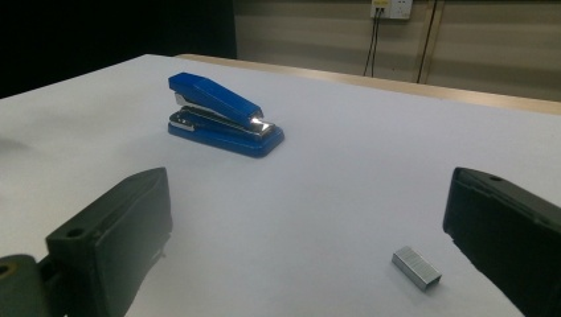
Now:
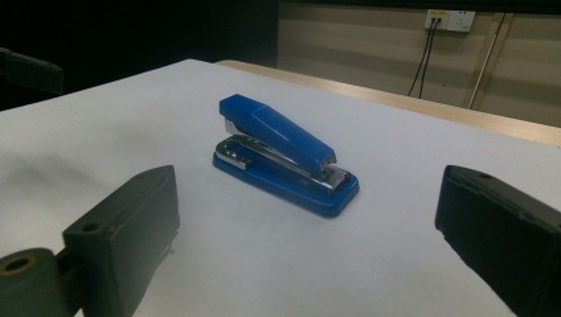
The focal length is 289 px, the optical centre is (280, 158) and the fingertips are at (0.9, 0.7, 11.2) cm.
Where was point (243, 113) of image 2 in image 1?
[188, 86]
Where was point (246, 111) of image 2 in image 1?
[191, 84]
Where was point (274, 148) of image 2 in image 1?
[214, 110]
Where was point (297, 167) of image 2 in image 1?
[234, 123]
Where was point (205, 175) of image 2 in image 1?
[161, 140]
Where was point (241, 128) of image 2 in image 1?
[188, 99]
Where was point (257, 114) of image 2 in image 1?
[199, 85]
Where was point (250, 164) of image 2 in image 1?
[198, 126]
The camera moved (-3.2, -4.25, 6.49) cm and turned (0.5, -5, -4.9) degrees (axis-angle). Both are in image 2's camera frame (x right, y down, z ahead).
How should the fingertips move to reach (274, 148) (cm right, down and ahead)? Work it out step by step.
Same point in image 1: (214, 110)
Lens distortion: small
Corrected for the turn = (214, 110) rotated by (-0.5, 5, 4.9) degrees = (244, 109)
Shift in y = 109 - 148 = -39 px
Pixels from centre = 109 - 158 = -49 px
Depth = (focal length * move down - pixels from centre * move ahead) / shift = (289 * (-4.25) - (-49) * 6.49) / (-39) = (-1228.25 - (-318.01)) / (-39) = -910.24 / (-39) = 23.3 cm
Right of the camera = (x - centre x) * depth / focal length = (274 - 280) * 23.3 / 289 = -0.5 cm
Down from the camera = (y - centre y) * depth / focal length = (148 - 158) * 23.3 / 289 = -0.8 cm
Offset = (right, down, depth) - fingertips = (-0.5, -0.8, 23.3) - (0.9, 0.7, 11.2) = (-1.4, -1.5, 12.1) cm
Would closing now pinch that exact spot? no
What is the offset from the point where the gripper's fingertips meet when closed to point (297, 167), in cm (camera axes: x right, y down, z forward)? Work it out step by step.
Same point in image 1: (234, 123)
Lens distortion: small
Corrected for the turn = (234, 123) rotated by (-0.5, 5, 4.9) degrees = (263, 123)
Shift in y = 123 - 167 = -44 px
Pixels from centre = 123 - 158 = -35 px
Depth = (focal length * move down - pixels from centre * move ahead) / shift = (289 * (-4.25) - (-35) * 6.49) / (-44) = (-1228.25 - (-227.15)) / (-44) = -1001.1 / (-44) = 22.8 cm
Right of the camera = (x - centre x) * depth / focal length = (297 - 280) * 22.8 / 289 = 1.3 cm
Down from the camera = (y - centre y) * depth / focal length = (167 - 158) * 22.8 / 289 = 0.7 cm
Offset = (right, down, depth) - fingertips = (1.3, 0.7, 22.8) - (0.9, 0.7, 11.2) = (0.4, 0.0, 11.6) cm
Would closing now pinch that exact spot? no
